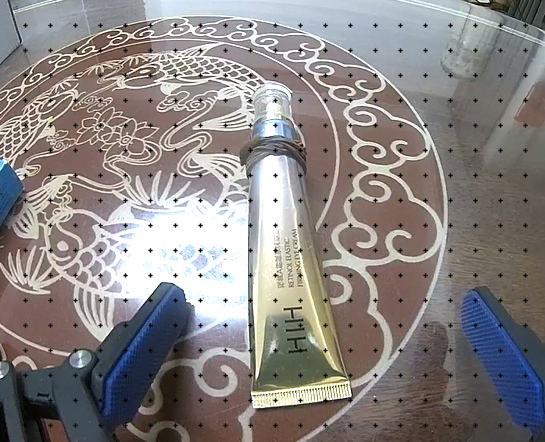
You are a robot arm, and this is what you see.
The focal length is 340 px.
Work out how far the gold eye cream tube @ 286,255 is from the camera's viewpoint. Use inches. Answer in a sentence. The gold eye cream tube @ 286,255 has a depth from the camera of 4.5 inches.
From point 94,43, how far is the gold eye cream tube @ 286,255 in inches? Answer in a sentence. The gold eye cream tube @ 286,255 lies at a distance from point 94,43 of about 10.3 inches.
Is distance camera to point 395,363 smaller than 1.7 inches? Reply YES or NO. NO.
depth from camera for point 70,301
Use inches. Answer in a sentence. The range from the camera to point 70,301 is 4.6 inches.
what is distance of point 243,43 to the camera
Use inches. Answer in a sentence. From the lens, point 243,43 is about 8.7 inches away.
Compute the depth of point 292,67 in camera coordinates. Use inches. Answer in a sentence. The camera depth at point 292,67 is 7.9 inches.
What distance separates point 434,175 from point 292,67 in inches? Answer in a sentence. The distance of point 434,175 from point 292,67 is about 4.6 inches.
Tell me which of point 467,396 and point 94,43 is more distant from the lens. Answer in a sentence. Checking point 467,396 against point 94,43, the farther from the camera turns out to be point 94,43.
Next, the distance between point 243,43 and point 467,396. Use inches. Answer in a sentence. distance from point 243,43 to point 467,396 is roughly 9.8 inches
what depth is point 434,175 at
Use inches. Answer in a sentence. From the lens, point 434,175 is about 5.9 inches away.
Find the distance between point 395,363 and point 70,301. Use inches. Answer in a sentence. The 3D distance between point 395,363 and point 70,301 comes to 5.0 inches.
